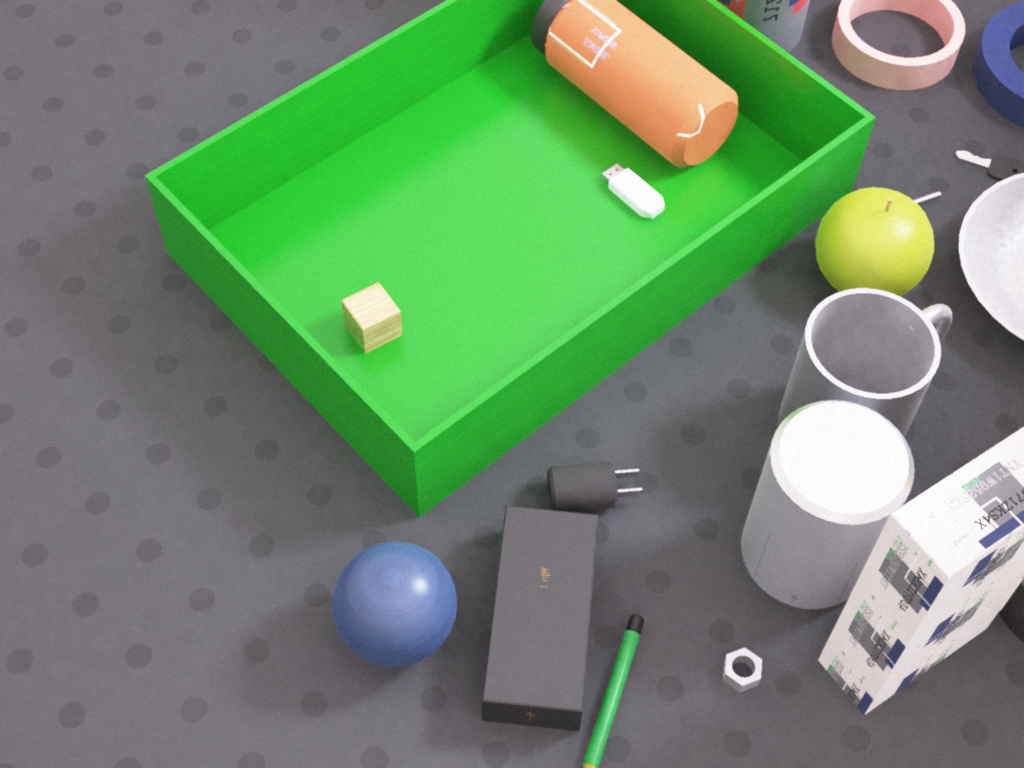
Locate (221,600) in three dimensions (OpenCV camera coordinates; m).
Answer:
(-0.163, 0.122, 0.812)

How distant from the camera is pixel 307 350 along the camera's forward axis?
828mm

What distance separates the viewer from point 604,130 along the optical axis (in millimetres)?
1011

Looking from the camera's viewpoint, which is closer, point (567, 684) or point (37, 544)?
point (567, 684)

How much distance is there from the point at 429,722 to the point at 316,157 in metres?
0.405

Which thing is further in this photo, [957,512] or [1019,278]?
[1019,278]

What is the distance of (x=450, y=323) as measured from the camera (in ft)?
3.008

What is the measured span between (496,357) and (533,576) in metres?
0.167

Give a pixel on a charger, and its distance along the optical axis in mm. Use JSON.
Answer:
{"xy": [587, 486], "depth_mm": 831}

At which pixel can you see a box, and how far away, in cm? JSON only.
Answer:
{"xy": [933, 577], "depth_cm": 65.1}

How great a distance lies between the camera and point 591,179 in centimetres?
98.6

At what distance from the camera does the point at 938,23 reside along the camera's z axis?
107.1 centimetres

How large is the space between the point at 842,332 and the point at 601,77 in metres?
0.254

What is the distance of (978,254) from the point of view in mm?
940

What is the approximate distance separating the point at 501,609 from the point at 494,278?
0.811 feet

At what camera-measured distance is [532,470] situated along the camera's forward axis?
86.2 centimetres

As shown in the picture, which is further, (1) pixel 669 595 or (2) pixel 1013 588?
(1) pixel 669 595

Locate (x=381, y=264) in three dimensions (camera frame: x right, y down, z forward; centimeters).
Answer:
(-8.5, -7.8, 94.2)

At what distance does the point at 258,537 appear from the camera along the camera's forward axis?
2.738 feet
